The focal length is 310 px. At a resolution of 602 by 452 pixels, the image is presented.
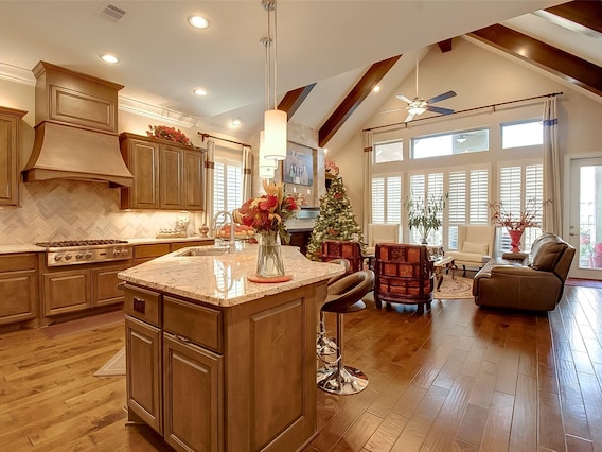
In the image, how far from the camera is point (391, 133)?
8401mm

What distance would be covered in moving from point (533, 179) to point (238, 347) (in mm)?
7485

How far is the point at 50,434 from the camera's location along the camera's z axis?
1.85m

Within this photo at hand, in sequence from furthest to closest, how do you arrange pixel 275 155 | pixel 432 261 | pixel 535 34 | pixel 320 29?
pixel 535 34 > pixel 432 261 > pixel 320 29 > pixel 275 155

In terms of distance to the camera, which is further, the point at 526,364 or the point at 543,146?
the point at 543,146

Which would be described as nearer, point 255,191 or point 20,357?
point 20,357

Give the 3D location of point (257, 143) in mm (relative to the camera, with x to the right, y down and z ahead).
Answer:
(-951, -1766, 6711)

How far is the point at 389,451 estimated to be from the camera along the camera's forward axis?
68.0 inches

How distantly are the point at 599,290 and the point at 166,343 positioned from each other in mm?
6805

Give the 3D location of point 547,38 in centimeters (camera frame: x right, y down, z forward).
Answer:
(422, -321, 538)

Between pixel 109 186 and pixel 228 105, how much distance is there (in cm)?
215

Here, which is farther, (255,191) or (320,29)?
(255,191)

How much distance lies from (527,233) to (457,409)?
6.10 m

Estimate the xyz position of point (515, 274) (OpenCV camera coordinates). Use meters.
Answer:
(2.73, 0.61, 3.99)

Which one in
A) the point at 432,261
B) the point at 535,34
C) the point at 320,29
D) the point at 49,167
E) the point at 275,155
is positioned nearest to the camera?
the point at 275,155

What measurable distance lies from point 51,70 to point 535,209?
8.48 meters

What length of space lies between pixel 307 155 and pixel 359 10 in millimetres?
5228

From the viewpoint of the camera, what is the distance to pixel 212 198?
5.82 meters

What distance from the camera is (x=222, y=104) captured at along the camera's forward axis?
193 inches

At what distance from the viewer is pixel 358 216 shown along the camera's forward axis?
29.5 feet

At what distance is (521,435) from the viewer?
1829mm

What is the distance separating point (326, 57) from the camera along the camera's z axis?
353 cm

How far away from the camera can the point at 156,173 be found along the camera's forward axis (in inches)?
187
